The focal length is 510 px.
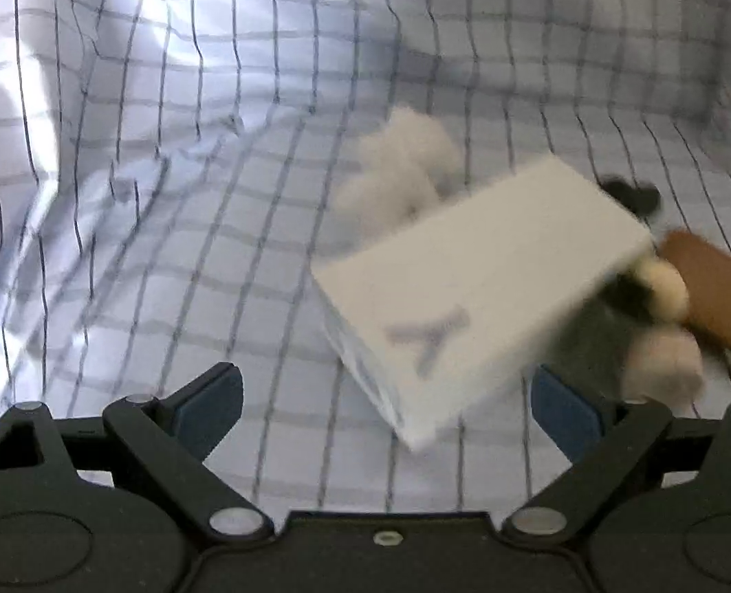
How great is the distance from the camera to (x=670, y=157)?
0.35 m

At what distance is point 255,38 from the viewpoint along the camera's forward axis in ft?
1.24

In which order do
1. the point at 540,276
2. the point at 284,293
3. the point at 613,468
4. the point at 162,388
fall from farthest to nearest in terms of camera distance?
the point at 284,293
the point at 162,388
the point at 540,276
the point at 613,468

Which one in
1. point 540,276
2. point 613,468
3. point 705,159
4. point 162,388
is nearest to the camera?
point 613,468

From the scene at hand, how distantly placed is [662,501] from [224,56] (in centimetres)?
43.2

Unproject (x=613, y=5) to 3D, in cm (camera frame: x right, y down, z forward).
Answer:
(20.6, -23.8, 33.9)

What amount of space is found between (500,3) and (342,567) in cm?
42.4

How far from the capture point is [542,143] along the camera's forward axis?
0.37 meters

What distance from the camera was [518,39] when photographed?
14.95 inches

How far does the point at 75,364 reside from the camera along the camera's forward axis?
0.28 meters

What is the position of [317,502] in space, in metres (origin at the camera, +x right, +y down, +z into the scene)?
(-0.024, 0.100, 0.234)

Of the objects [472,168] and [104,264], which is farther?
[472,168]

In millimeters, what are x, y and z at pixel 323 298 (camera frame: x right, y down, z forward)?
(-20, 1, 245)

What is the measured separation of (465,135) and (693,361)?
0.814 ft

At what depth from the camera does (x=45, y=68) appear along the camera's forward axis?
0.857 feet

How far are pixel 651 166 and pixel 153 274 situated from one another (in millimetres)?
374

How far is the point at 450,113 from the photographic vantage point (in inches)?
15.76

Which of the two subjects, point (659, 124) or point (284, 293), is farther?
point (659, 124)

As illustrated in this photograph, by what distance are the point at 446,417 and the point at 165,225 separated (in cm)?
22.8

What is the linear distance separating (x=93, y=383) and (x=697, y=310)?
1.175ft

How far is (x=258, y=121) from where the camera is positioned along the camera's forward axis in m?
0.40

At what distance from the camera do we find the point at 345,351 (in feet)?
0.85
